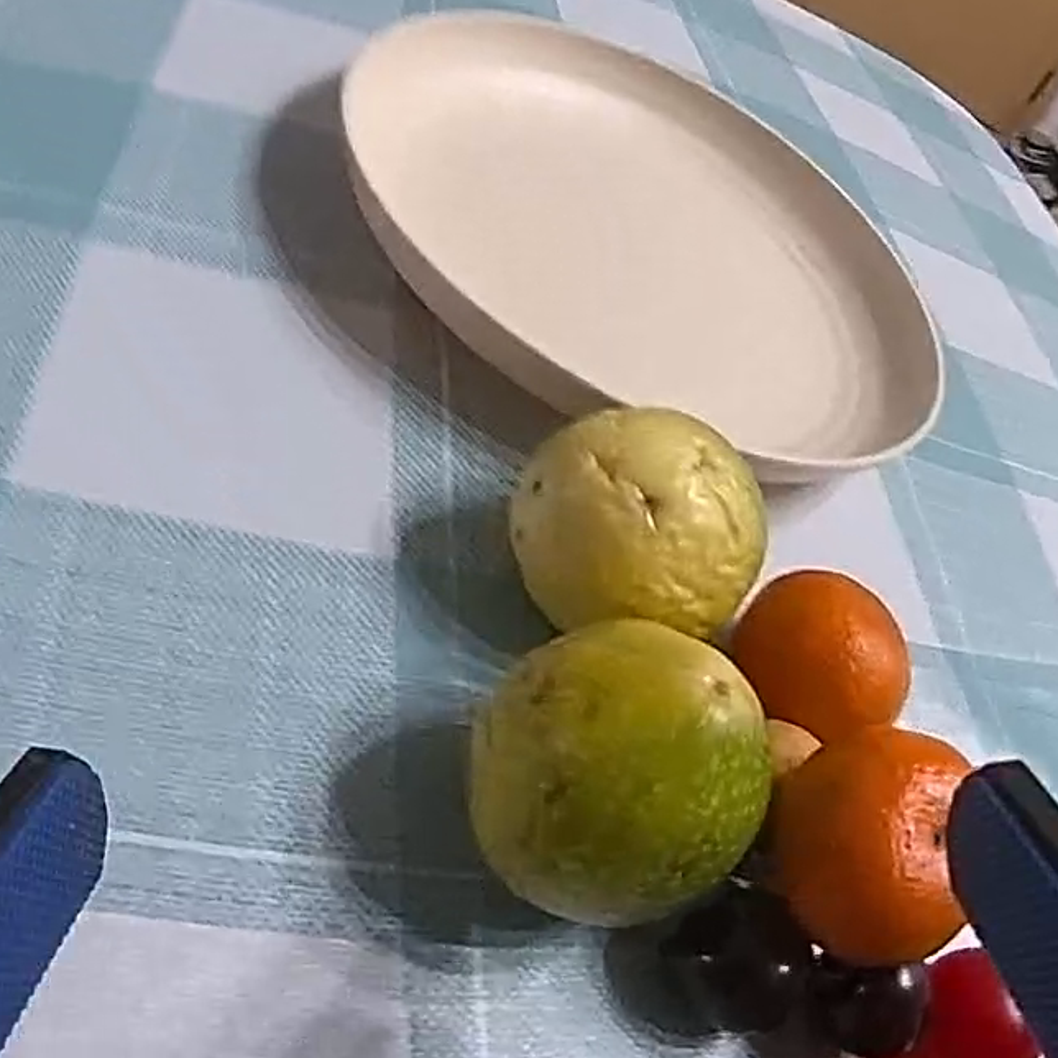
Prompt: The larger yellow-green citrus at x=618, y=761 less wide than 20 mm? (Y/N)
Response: N

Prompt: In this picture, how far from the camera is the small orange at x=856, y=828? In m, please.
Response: 0.148 m

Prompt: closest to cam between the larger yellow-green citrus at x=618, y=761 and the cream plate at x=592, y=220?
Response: the larger yellow-green citrus

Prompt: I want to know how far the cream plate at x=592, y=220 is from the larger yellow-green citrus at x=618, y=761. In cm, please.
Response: 20.4 cm

